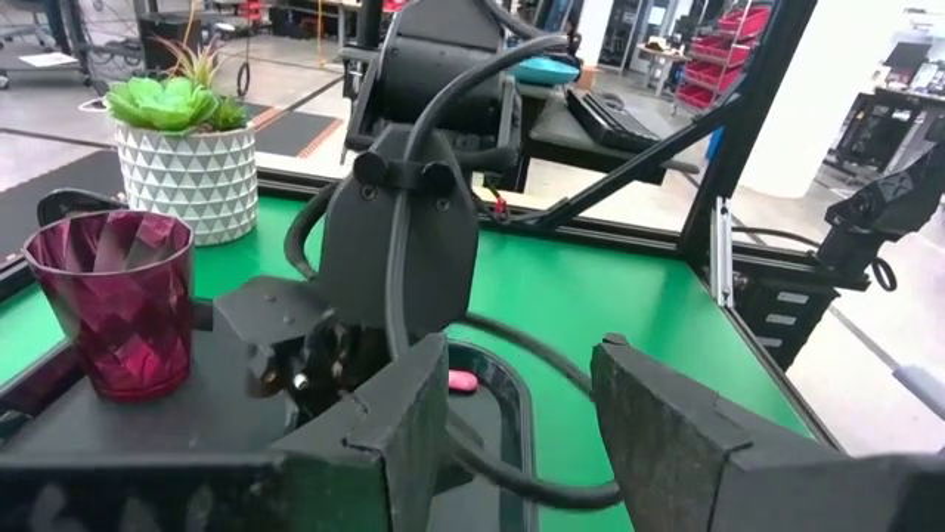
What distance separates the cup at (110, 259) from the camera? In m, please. 0.374 meters or so.
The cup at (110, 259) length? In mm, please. Around 140 millimeters long.
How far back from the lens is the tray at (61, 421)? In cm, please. The tray at (61, 421) sits about 33.4 centimeters away.
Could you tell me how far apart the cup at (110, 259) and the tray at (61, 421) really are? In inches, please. It's about 4.8 inches.
